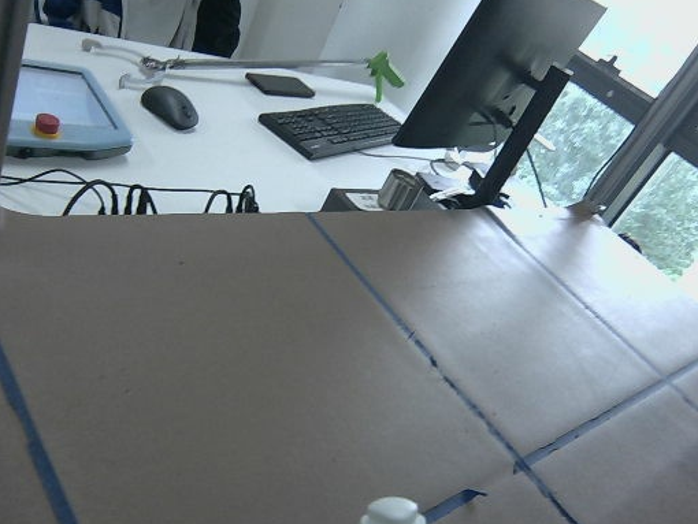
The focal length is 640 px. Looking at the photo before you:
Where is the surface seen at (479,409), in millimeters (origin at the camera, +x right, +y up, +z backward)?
(134, -152, -647)

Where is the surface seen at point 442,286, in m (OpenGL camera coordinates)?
(0.121, -0.032, -0.824)

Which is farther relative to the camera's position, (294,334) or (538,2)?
(538,2)

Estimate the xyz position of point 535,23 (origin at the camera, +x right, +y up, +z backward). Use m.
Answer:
(0.314, 0.400, -1.090)

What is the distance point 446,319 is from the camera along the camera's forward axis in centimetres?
76.1

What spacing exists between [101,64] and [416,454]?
0.925 m

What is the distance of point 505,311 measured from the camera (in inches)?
33.41

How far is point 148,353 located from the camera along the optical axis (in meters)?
0.512

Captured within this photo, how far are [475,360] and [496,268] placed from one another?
0.852 feet

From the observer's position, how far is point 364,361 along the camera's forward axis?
24.66 inches

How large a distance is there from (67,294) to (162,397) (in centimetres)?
12.5

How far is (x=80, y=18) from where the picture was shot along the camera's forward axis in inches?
55.21

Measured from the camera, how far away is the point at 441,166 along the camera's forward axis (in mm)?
1508

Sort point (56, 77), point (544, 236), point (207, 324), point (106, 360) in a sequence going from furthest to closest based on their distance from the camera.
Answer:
point (544, 236) → point (56, 77) → point (207, 324) → point (106, 360)

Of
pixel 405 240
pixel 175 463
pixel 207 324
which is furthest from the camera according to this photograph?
pixel 405 240

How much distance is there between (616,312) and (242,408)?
71.8cm

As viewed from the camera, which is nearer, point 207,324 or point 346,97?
point 207,324

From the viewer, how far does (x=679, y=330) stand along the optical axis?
1.070m

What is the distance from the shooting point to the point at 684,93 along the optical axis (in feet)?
4.030

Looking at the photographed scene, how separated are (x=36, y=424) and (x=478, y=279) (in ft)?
2.016

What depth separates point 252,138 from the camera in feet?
3.837

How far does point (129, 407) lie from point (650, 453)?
22.90 inches

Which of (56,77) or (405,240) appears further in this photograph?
(56,77)
